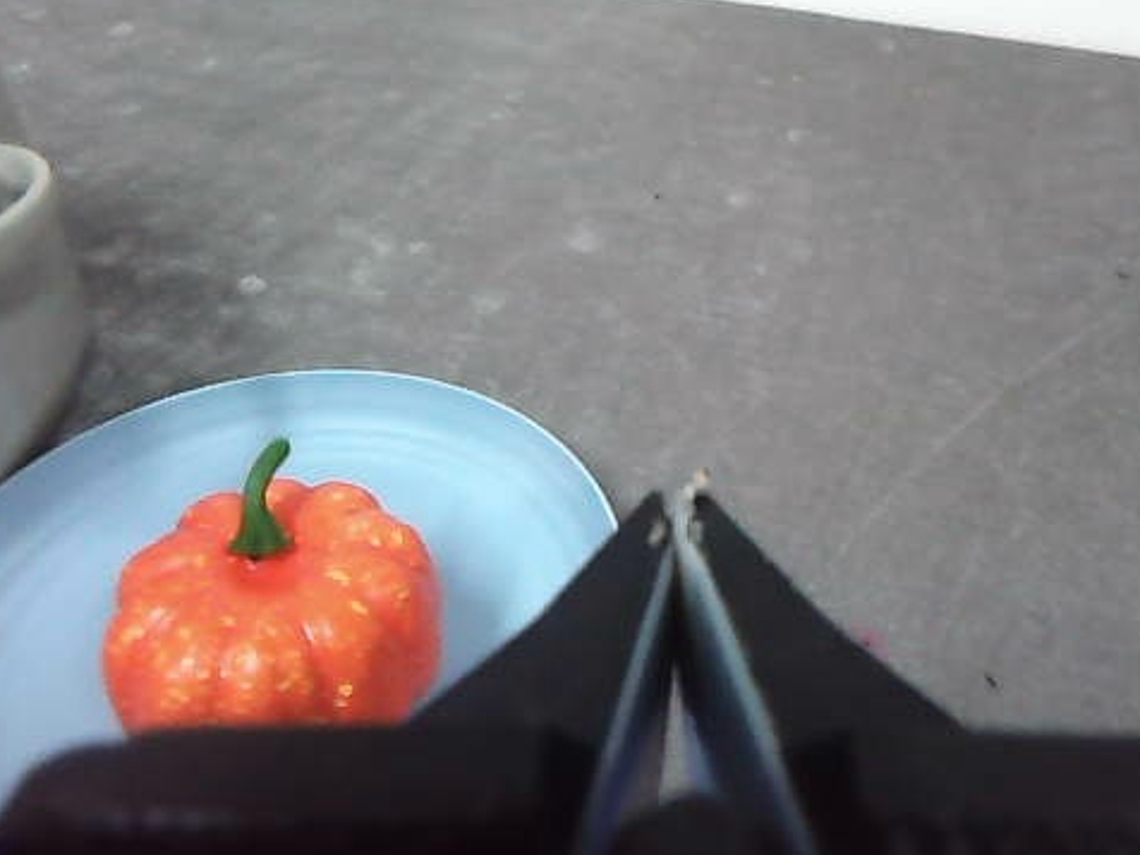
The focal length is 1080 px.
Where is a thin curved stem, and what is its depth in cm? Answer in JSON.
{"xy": [259, 496], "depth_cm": 27.1}
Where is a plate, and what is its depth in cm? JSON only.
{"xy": [494, 484], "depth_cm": 36.4}
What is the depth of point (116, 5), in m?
0.69
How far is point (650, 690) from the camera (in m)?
0.10
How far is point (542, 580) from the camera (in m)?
0.34
